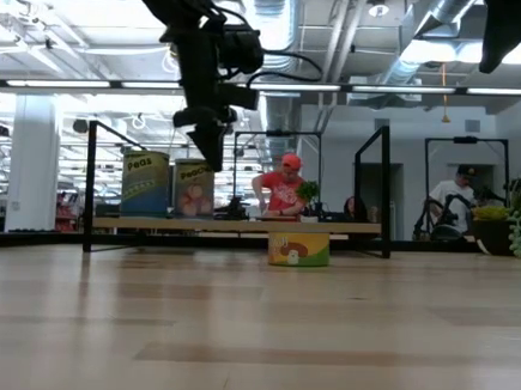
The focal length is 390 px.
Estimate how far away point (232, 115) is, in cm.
66.2
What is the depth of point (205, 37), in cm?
57.3
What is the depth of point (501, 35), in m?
0.37
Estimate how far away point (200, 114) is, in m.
0.52
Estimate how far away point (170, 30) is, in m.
0.55
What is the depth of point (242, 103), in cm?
58.1
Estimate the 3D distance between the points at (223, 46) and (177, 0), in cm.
8.8
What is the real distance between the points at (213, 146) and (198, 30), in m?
0.17
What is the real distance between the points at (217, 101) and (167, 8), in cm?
14.8
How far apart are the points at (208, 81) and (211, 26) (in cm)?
8.7
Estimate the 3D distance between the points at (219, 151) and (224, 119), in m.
0.11
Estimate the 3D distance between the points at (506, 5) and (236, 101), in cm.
35.1
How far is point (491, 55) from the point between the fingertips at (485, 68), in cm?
1.5
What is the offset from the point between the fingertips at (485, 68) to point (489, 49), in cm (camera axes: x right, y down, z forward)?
-0.3, -1.5, -1.3
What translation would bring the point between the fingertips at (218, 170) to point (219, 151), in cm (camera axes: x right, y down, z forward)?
0.4, -2.9, -1.5
